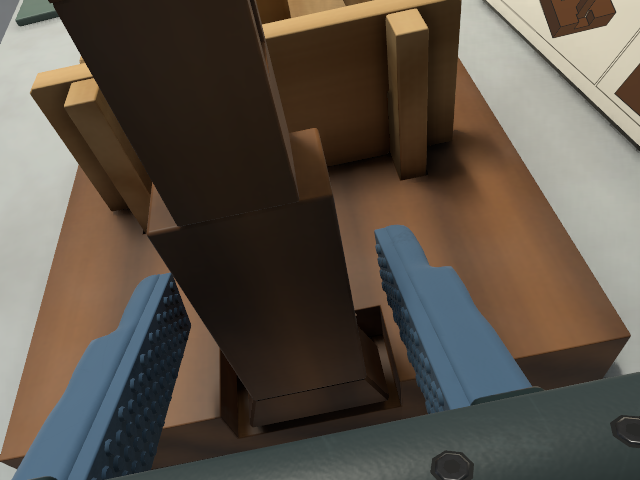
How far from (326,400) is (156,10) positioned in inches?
5.67

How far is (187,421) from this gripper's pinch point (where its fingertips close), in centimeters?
6.3

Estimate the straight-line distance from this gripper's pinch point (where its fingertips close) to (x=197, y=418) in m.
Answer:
0.061

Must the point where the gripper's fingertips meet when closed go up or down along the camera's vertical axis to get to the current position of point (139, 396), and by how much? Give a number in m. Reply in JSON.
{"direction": "down", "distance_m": 0.022}

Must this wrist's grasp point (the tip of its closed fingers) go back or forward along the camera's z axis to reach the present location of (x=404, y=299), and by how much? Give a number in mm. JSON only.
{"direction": "back", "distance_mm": 41}

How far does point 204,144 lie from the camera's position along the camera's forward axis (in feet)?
0.290

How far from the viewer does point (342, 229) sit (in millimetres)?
216

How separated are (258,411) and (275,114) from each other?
12.5 cm

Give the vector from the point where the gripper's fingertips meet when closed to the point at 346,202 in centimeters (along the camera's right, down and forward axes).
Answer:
(2.4, -2.9, 7.4)

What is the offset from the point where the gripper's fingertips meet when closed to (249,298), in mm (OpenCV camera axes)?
(-6, 3, -26)

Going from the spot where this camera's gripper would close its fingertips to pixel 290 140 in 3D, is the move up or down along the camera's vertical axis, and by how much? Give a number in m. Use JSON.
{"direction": "up", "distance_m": 0.035}

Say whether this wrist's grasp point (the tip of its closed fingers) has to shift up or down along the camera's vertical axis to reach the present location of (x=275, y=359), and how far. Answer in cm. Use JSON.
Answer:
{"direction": "down", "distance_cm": 2.5}

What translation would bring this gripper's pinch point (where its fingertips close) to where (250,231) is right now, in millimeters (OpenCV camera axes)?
(-3, -14, -45)

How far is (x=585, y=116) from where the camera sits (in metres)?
0.296

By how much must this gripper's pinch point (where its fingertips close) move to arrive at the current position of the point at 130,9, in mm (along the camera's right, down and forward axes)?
(-14, -44, -82)

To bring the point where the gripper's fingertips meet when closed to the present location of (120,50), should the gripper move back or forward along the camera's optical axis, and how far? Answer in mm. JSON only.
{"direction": "back", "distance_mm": 78}

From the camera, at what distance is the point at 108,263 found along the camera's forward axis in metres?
0.224

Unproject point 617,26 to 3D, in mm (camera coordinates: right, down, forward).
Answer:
(170, -122, 285)

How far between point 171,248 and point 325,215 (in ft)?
0.111

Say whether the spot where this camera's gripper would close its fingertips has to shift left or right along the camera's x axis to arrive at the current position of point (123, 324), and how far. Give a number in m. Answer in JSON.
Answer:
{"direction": "left", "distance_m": 0.037}
